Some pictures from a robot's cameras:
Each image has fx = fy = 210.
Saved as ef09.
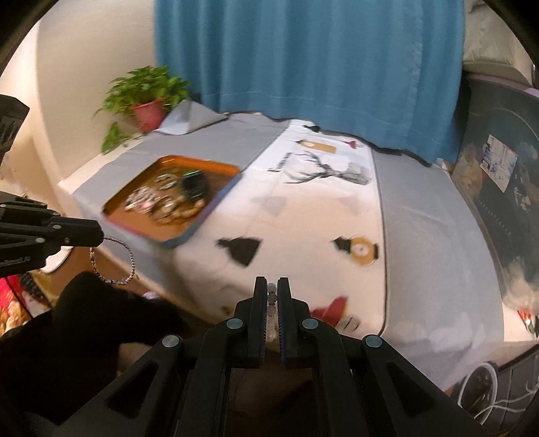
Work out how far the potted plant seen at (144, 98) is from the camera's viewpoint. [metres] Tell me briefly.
The depth is 0.597 metres.
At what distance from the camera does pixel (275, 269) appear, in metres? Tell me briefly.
That's 0.283 metres.
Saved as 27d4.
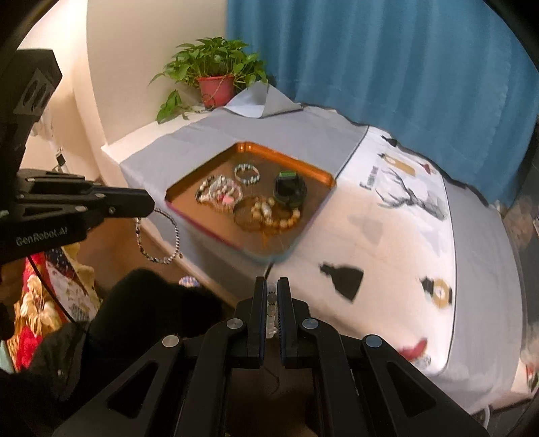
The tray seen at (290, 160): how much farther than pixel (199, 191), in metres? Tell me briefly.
by 0.074 metres
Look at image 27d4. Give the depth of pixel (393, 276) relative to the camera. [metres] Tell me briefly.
It's about 0.275 metres away.
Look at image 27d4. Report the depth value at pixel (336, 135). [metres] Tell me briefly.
I'd estimate 0.585 metres.
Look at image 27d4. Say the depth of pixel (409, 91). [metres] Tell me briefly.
I'd say 0.447 metres.
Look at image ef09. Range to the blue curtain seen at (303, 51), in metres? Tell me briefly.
0.531 metres.
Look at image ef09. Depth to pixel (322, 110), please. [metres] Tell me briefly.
Its depth is about 0.631 metres.
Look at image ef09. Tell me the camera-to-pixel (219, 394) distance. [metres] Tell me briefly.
I'd say 0.043 metres.
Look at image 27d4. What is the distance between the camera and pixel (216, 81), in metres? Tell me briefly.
0.575 metres from the camera.
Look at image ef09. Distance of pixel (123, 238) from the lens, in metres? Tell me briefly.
Roughly 0.340 metres from the viewpoint.
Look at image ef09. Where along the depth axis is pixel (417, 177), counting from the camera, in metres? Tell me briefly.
Somewhere near 0.513 metres.
